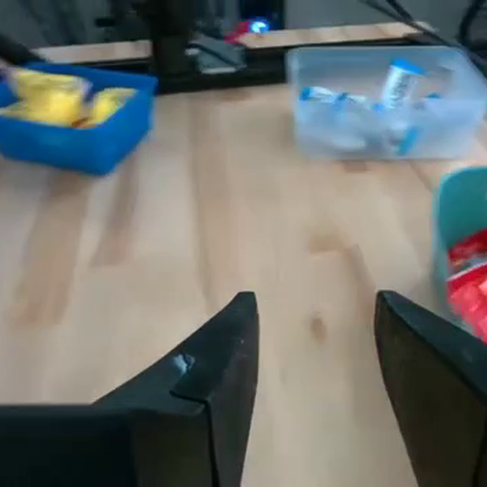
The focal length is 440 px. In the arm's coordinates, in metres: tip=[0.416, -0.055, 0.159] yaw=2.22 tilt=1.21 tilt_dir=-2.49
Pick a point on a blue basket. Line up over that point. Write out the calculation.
Blue basket: at (111, 135)
Going straight down, the gripper lands: below the picture
Offset right in the picture ≈ -0.172 m
Offset up in the picture ≈ 0.296 m
Picture right, in the arm's axes = (cos(yaw), sin(yaw)) = (cos(2.22), sin(2.22)) = (-0.605, 0.797)
Picture up, in the arm's axes = (-sin(yaw), cos(yaw)) = (-0.797, -0.605)
Move = offset right × picture right + offset up × picture up = -0.172 × (-0.605, 0.797) + 0.296 × (-0.797, -0.605) = (-0.132, -0.316) m
Target = tip + move = (0.416, -0.055) + (-0.132, -0.316) = (0.284, -0.371) m
Length of the move = √((-0.132)² + (-0.316)²) = 0.342 m
Already lined up (within 0.02 m)? 0.342 ≥ 0.02, so no
